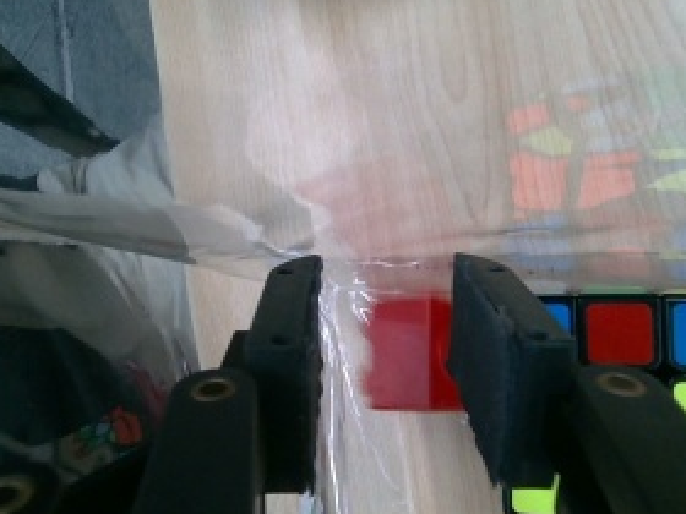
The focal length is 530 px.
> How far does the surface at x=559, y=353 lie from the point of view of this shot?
Roughly 7 centimeters from the viewpoint.
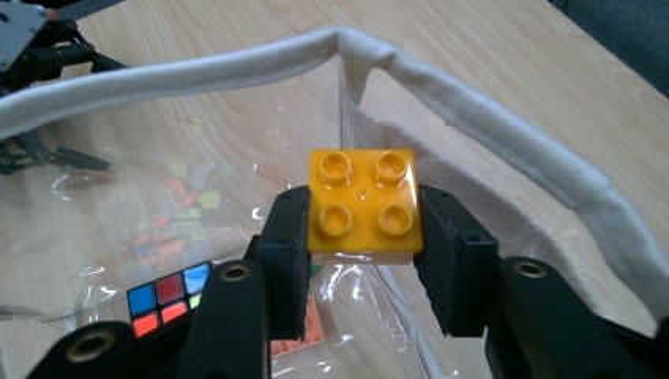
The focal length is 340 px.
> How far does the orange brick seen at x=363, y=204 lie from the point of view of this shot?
Roughly 10 centimeters from the viewpoint.
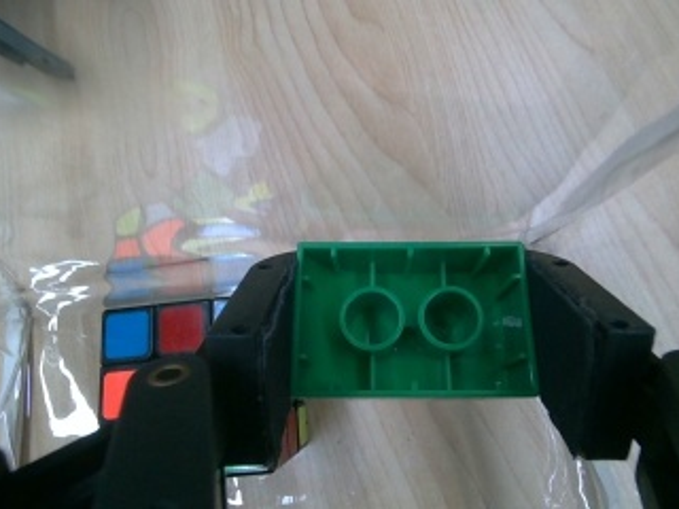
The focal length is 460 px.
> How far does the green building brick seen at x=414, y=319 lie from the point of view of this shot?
Roughly 10 centimeters from the viewpoint.
